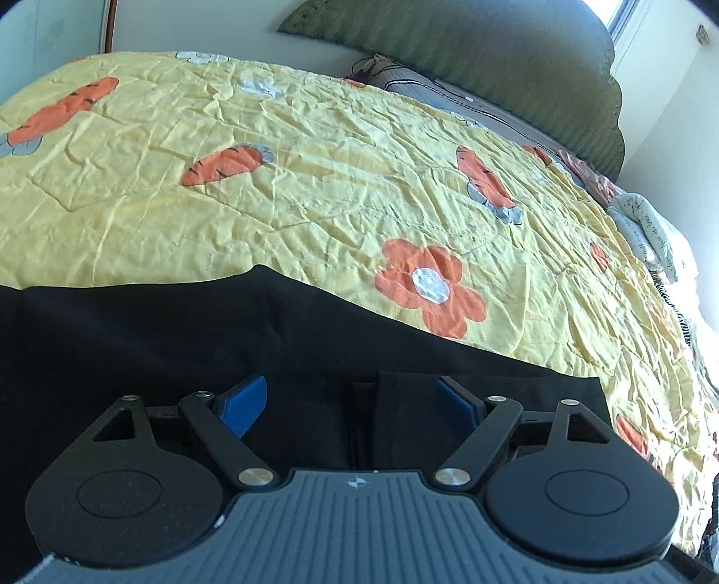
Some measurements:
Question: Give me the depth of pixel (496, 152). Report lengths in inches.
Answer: About 23.5 in.

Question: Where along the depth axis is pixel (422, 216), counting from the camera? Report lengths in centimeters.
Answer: About 32.1 cm.

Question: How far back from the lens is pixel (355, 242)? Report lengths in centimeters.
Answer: About 26.2 cm.

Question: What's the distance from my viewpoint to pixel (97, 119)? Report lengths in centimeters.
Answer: About 24.7 cm.

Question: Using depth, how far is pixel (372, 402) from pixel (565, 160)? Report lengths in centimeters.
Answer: About 148.0 cm.

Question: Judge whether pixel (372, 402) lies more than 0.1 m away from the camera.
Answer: Yep.

